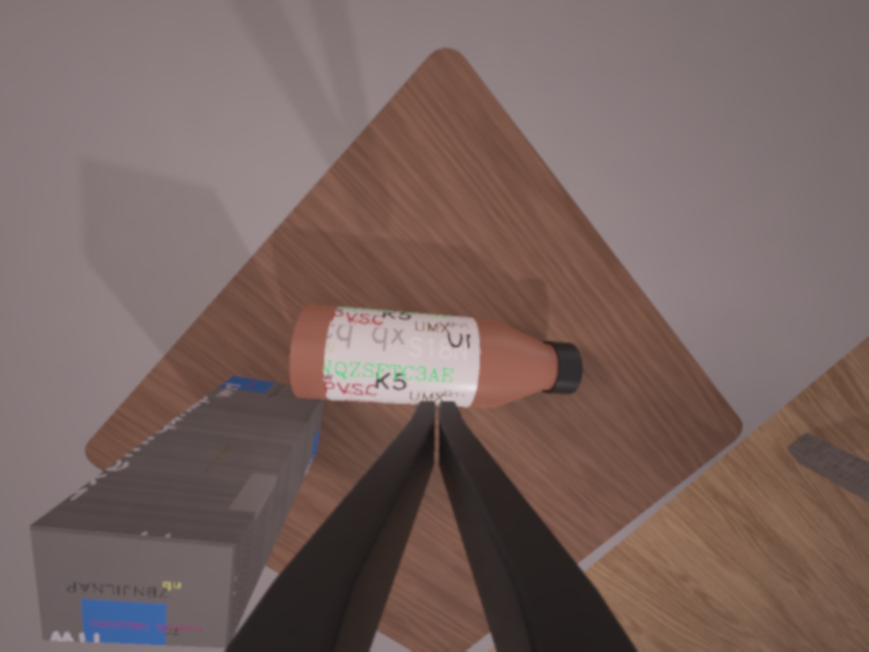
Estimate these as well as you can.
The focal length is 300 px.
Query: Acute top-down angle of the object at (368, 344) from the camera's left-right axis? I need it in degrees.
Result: 6°
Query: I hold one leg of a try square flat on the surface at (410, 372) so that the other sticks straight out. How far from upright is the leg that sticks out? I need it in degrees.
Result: 3°
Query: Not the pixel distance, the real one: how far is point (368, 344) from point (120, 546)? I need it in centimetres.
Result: 10 cm
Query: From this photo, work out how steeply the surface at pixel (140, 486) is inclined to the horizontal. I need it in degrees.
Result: 90°
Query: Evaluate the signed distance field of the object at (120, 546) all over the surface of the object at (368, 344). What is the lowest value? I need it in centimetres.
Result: 1 cm
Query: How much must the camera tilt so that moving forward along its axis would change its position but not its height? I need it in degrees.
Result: 75°
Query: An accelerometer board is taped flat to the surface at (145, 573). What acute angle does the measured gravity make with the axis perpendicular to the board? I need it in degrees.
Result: 0°
